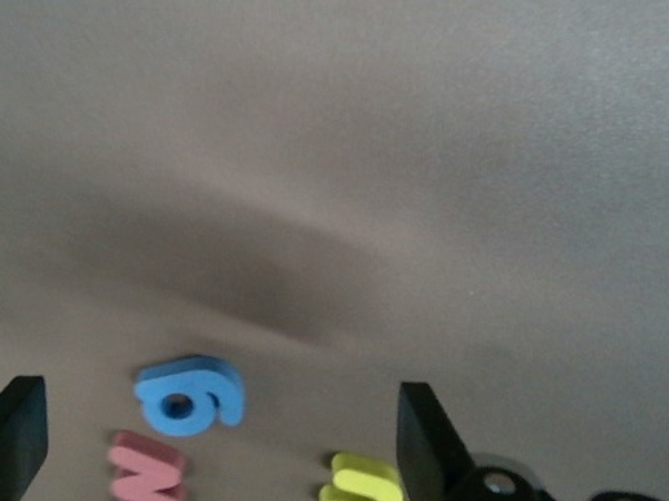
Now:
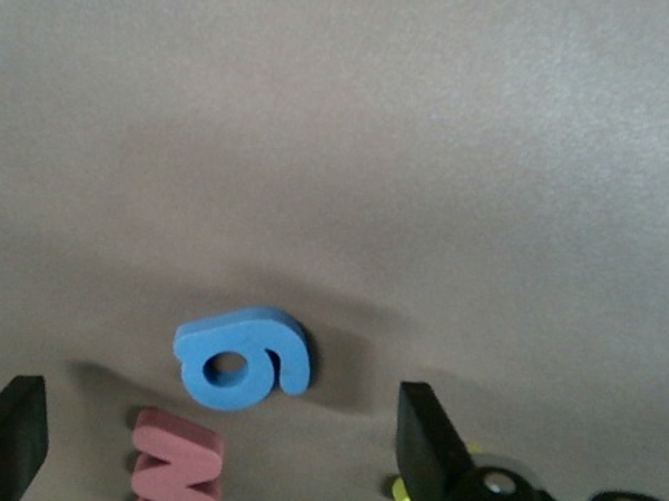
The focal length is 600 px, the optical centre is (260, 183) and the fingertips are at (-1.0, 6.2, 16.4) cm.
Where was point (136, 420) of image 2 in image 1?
[113, 440]
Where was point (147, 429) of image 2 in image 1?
[120, 448]
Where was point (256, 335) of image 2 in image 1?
[199, 381]
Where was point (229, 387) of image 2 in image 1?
[180, 419]
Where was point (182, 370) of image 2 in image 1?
[143, 407]
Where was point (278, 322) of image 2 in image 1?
[215, 372]
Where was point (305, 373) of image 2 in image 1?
[240, 409]
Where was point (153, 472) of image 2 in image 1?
[127, 480]
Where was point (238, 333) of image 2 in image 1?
[184, 380]
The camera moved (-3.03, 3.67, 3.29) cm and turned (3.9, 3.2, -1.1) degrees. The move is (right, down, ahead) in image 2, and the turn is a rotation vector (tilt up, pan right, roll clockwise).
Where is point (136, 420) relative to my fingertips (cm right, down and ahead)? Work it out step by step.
In image 1: (113, 440)
Lens distortion: small
Without the rotation = (113, 440) rotated by (-3.9, -3.2, 1.1) degrees = (66, 491)
Disparity in y = 491 - 420 = 71 px
Pixels from centre = 491 - 183 = 308 px
Depth = (focal length * move down - pixels from centre * move ahead) / disparity = (600 * 3.67 - 308 * 3.29) / 71 = (2202 - 1013.32) / 71 = 1188.68 / 71 = 16.7 cm
Right of the camera = (x - centre x) * depth / focal length = (136 - 260) * 16.7 / 600 = -3.5 cm
Down from the camera = (y - centre y) * depth / focal length = (420 - 183) * 16.7 / 600 = 6.6 cm
Offset = (right, down, depth) - fingertips = (-3.5, 6.6, 16.7) - (-1.0, 6.2, 16.4) = (-2.5, 0.4, 0.3) cm
Between the fingers? maybe
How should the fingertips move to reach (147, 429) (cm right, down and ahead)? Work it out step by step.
In image 1: (120, 448)
Lens distortion: small
Without the rotation = (120, 448) rotated by (-3.9, -3.2, 1.1) degrees = (73, 500)
Disparity in x = 73 - 147 = -74 px
Pixels from centre = 73 - 260 = -187 px
Depth = (focal length * move right - pixels from centre * move ahead) / disparity = (600 * (-3.03) - (-187) * 3.29) / (-74) = (-1818 - (-615.23)) / (-74) = -1202.77 / (-74) = 16.3 cm
Right of the camera = (x - centre x) * depth / focal length = (147 - 260) * 16.3 / 600 = -3.1 cm
Down from the camera = (y - centre y) * depth / focal length = (429 - 183) * 16.3 / 600 = 6.7 cm
Offset = (right, down, depth) - fingertips = (-3.1, 6.7, 16.3) - (-1.0, 6.2, 16.4) = (-2.1, 0.5, -0.1) cm
Between the fingers? maybe
